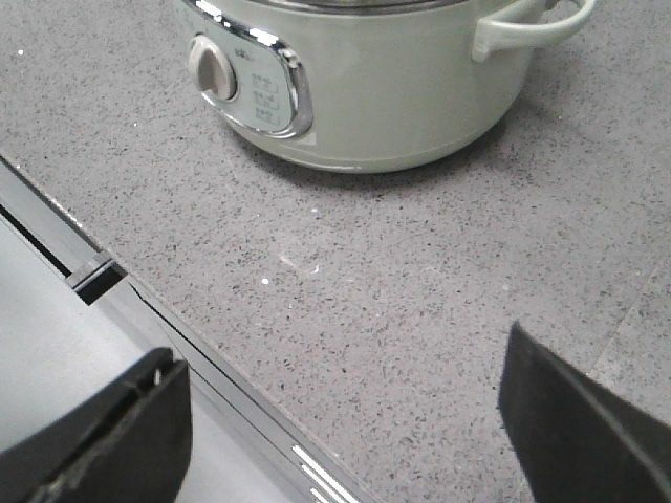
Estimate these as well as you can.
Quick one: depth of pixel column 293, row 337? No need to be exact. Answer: 30 centimeters
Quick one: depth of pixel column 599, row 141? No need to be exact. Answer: 38 centimeters
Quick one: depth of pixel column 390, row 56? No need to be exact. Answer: 27 centimeters
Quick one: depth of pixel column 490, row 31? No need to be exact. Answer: 27 centimeters
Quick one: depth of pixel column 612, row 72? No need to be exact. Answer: 43 centimeters
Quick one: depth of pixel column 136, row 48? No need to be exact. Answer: 47 centimeters
